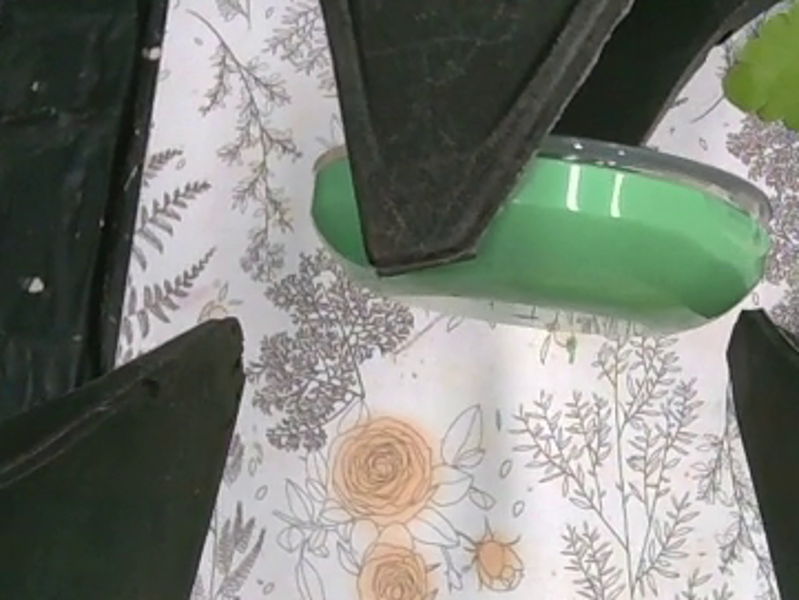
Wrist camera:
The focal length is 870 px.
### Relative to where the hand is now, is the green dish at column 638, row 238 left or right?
right

